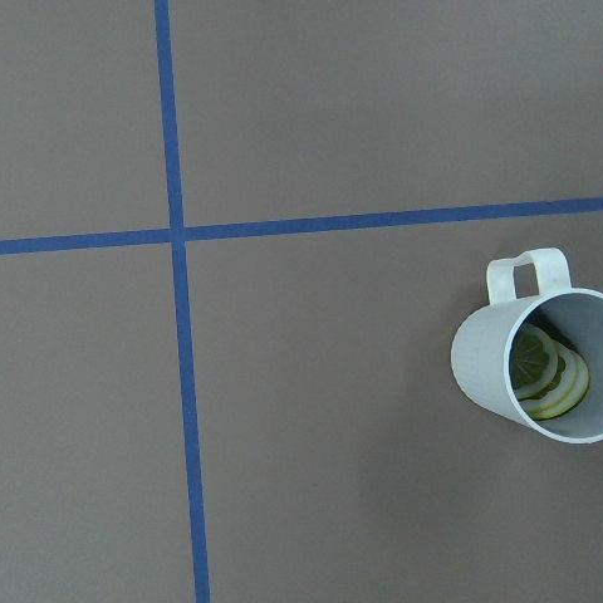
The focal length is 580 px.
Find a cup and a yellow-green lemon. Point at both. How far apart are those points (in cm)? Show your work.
Cup: at (484, 366), depth ≈ 34.7 cm
Yellow-green lemon: at (545, 371), depth ≈ 36.9 cm
Difference across the image ≈ 4.8 cm
Depth difference = 36.9 − 34.7 = 2.2 cm
Straight-line distance = √(difference across the image² + depth difference²) = √(4.8² + 2.2²) = 5.3 cm
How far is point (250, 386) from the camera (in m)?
0.41
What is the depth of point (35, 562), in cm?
40.0
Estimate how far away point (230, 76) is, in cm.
41.9
